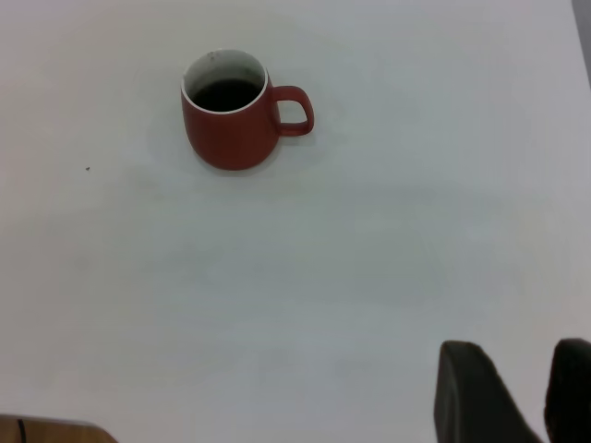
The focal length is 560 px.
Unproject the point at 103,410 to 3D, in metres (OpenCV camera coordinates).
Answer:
(-0.152, 0.150, 0.461)

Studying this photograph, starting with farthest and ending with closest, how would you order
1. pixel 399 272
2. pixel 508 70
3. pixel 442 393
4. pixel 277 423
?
pixel 508 70 > pixel 399 272 > pixel 277 423 > pixel 442 393

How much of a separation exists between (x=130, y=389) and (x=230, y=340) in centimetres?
9.0

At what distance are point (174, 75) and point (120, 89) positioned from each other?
0.061 m

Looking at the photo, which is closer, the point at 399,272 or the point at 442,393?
the point at 442,393

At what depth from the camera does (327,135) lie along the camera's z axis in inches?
23.71

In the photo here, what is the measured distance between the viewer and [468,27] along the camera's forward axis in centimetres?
68.2

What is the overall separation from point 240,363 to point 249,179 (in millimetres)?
190

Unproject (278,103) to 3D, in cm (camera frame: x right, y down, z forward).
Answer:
(-1.3, -13.5, 61.9)

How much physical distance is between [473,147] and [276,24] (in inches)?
11.04

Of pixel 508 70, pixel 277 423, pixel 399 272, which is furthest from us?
pixel 508 70

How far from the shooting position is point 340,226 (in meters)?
0.546

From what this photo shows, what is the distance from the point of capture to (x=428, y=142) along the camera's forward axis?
1.956 ft

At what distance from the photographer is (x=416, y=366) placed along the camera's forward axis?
0.478 meters

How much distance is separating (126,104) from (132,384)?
0.310 meters

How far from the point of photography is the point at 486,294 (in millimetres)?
511

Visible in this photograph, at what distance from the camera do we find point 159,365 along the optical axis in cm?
47.9

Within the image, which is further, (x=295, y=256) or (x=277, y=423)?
(x=295, y=256)

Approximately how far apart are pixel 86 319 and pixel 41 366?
0.170 ft

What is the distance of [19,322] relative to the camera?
0.499 m

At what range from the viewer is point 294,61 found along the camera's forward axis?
2.152 feet

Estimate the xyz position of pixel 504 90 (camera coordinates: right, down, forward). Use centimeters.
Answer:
(23.8, -15.1, 63.1)

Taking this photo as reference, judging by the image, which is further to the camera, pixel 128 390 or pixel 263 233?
pixel 263 233
